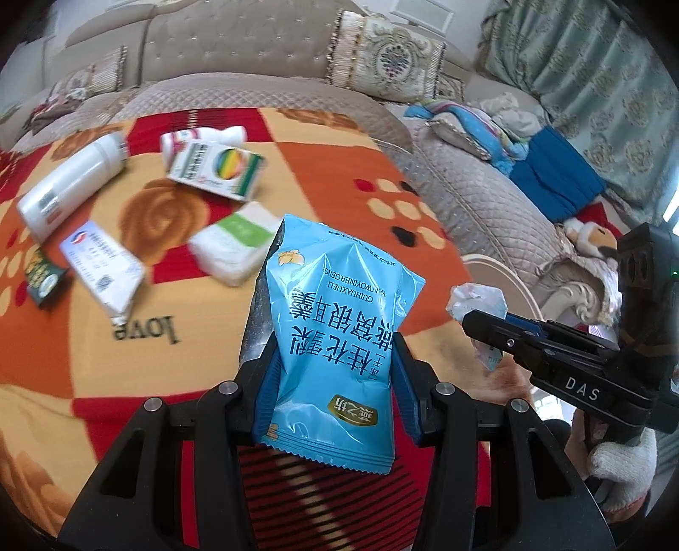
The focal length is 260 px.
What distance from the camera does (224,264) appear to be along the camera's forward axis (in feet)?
0.620

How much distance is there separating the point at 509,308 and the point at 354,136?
45.7cm

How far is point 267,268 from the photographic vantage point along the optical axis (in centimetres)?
11.0

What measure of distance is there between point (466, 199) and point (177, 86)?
1294 mm

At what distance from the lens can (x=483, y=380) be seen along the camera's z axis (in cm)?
19.8

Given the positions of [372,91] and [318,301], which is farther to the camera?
[372,91]

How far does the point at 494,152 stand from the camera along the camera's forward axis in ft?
2.843

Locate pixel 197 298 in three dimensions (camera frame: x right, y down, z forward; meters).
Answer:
(-0.108, 0.016, 0.182)

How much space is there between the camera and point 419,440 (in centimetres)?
6.3

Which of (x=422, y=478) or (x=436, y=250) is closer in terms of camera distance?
(x=422, y=478)

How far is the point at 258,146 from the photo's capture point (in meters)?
0.336

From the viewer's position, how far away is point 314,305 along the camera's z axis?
10.6 centimetres

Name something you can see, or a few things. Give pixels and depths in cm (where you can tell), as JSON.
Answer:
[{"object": "blue snack packet", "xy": [335, 339], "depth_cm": 10.7}, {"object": "small dark green packet", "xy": [43, 280]}, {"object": "green-and-white tissue pack", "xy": [238, 244], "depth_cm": 20.3}, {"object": "smaller red-and-white bottle", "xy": [204, 134], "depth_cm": 25.5}, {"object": "white bottle", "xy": [72, 187]}, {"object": "rainbow disc", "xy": [230, 163], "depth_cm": 22.7}]

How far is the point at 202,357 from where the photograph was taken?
6.19 inches

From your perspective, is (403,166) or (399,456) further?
(403,166)

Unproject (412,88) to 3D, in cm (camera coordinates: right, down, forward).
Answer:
(44.7, -110.3, 119.2)

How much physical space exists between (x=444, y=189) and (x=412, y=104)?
0.745 meters

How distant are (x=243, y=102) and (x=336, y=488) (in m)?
1.095
